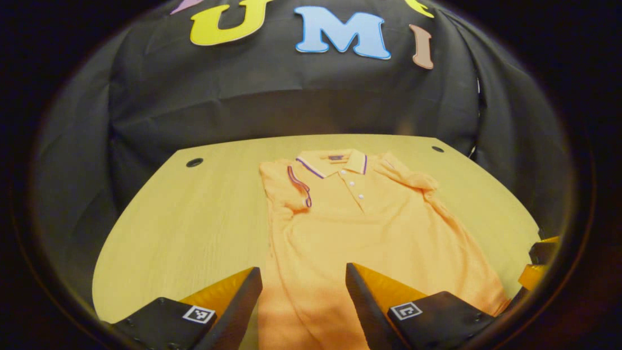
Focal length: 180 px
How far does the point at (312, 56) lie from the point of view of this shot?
about 49.5 cm

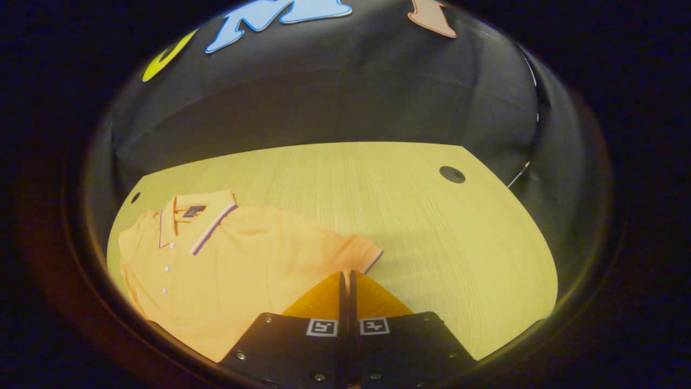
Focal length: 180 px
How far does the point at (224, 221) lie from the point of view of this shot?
about 19.6 cm

